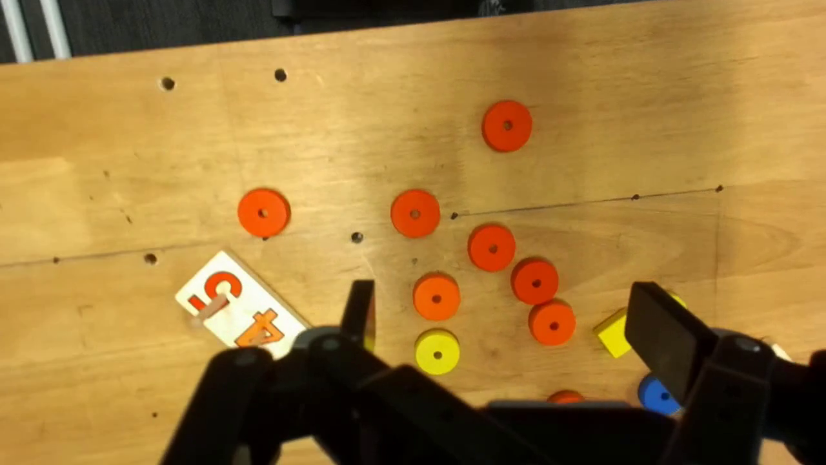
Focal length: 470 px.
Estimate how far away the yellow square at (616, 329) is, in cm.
38.6
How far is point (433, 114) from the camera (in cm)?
35.1
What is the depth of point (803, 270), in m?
0.39
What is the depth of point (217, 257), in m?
0.35
